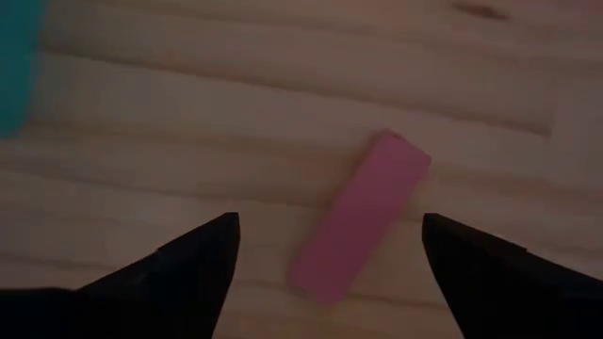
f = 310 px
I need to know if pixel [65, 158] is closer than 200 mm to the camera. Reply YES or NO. YES.
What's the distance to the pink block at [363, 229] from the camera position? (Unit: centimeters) It's roughly 13.6 cm from the lens.
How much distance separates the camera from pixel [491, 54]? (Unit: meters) Roughly 0.141 m from the viewpoint.
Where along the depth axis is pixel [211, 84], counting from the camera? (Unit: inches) I'd say 5.6 in.
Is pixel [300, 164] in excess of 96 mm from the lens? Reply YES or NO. YES.
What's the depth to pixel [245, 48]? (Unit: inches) About 5.6 in from the camera.
